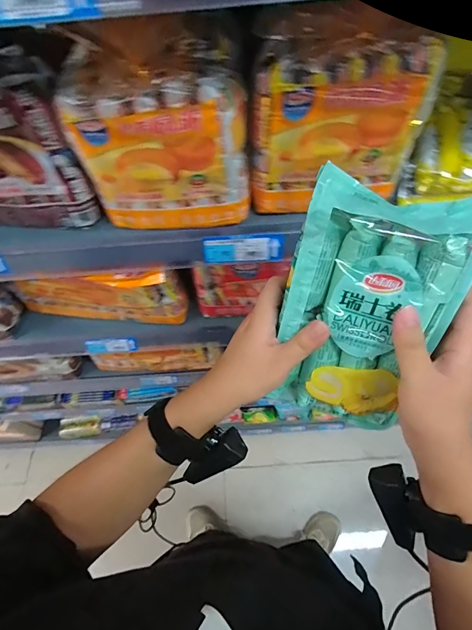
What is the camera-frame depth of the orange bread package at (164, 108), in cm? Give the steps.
Edge pixels: (153, 15), (151, 229)
Physical size across the view ~ 22.3 cm
Size in the image = sqrt((153 - 151)**2 + (229 - 15)**2) = 214 px
Focal length ~ 350 px
Distance = focal length * physical size / size in the image = 350 * 22.3 / 214 = 36.5 cm
